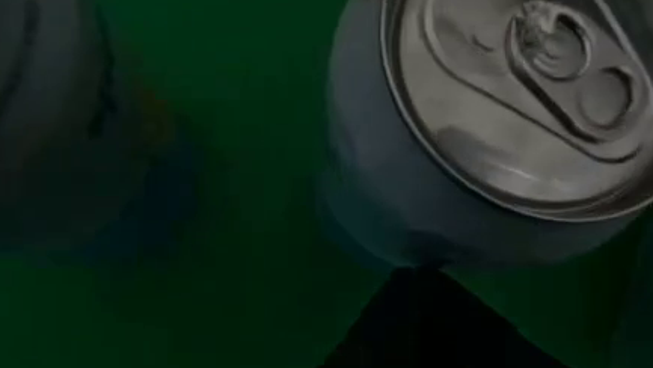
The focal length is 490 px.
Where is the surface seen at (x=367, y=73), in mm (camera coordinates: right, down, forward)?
(7, -19, 83)

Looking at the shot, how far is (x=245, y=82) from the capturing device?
0.197 metres

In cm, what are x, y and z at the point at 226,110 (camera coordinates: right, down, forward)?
(-3.8, -2.8, 19.5)

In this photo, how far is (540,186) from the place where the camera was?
0.077m

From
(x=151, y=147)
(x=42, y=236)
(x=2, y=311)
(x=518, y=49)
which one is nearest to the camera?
(x=518, y=49)

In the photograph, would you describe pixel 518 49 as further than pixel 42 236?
No

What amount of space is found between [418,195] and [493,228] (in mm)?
14

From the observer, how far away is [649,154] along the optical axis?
8.1 centimetres

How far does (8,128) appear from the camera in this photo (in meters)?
0.075

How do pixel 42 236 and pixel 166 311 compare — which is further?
pixel 166 311

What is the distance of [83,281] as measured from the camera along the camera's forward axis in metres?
0.179

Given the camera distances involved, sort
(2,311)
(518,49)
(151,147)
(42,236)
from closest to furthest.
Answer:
(518,49) → (42,236) → (151,147) → (2,311)

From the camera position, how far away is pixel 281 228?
18.7cm

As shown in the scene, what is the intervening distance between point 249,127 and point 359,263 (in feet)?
0.222

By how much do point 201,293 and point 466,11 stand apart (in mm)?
139

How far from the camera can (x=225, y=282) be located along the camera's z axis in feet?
0.598

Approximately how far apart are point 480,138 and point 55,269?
163mm

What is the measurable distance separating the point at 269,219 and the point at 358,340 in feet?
0.400

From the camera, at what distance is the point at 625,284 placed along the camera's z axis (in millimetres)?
191

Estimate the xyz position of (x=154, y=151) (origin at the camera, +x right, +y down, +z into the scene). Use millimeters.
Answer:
(-47, -9, 138)

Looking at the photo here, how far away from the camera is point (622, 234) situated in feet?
0.637

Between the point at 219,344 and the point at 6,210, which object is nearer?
the point at 6,210

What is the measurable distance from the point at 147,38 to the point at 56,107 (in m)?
0.130
